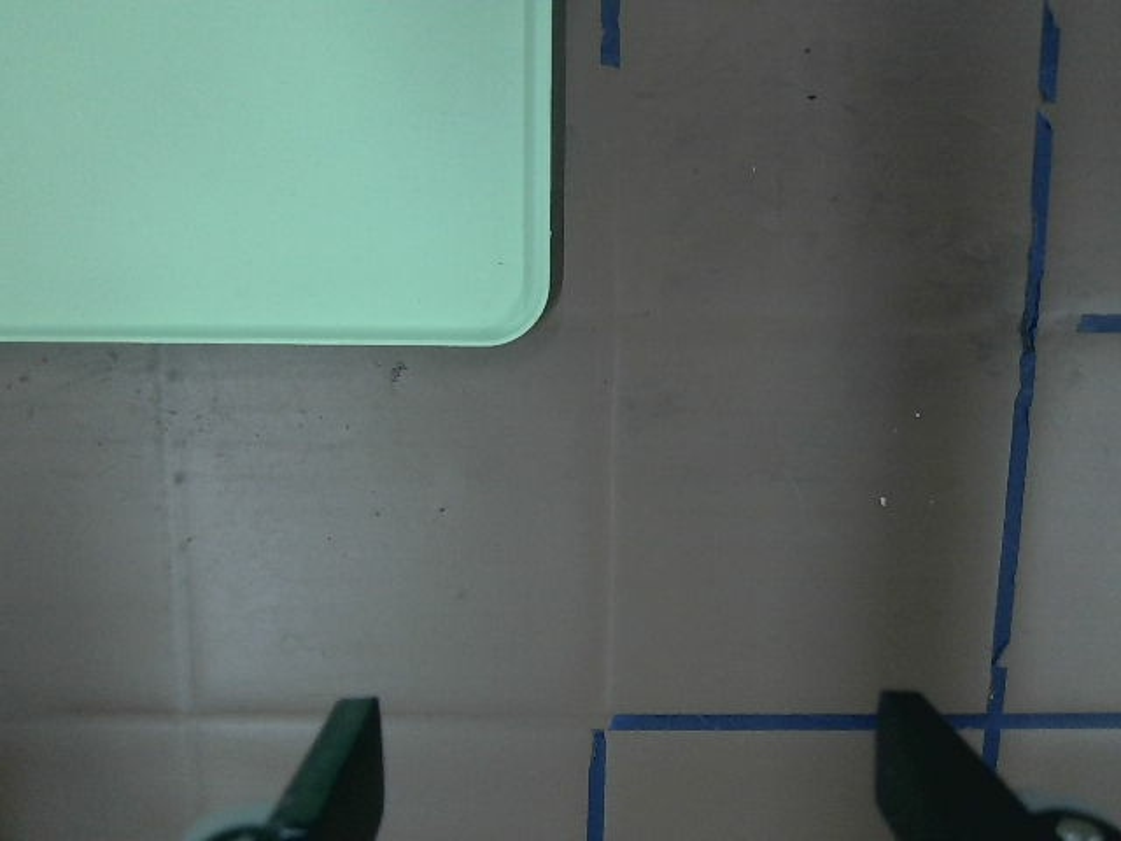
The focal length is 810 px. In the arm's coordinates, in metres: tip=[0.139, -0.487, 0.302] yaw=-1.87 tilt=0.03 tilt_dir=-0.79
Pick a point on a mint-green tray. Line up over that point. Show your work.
Mint-green tray: at (232, 170)
Spot straight below the gripper: (581, 486)
Error right in the image: about -0.182 m
Error up in the image: about 0.177 m
Image right, in the arm's axes = (cos(yaw), sin(yaw)) = (cos(-1.87), sin(-1.87)) = (-0.295, -0.956)
Image up, in the arm's axes = (-sin(yaw), cos(yaw)) = (0.956, -0.295)
Move = error right * image right + error up * image up = -0.182 * (-0.295, -0.956) + 0.177 * (0.956, -0.295) = (0.223, 0.122) m
New position = tip + move = (0.139, -0.487) + (0.223, 0.122) = (0.362, -0.365) m
Length of the move = sqrt(0.223^2 + 0.122^2) = 0.254 m
Lined up before moving (within 0.02 m)? 0.254 >= 0.02, so no
